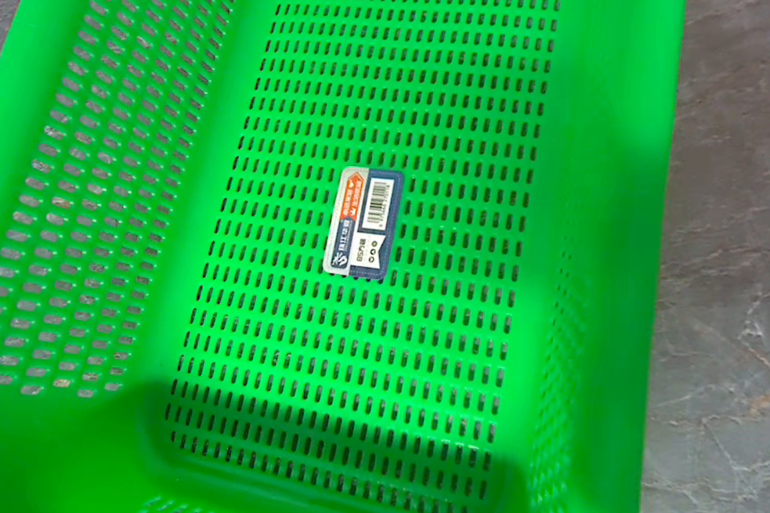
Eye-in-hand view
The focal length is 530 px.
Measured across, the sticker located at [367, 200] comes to 3.5 cm.
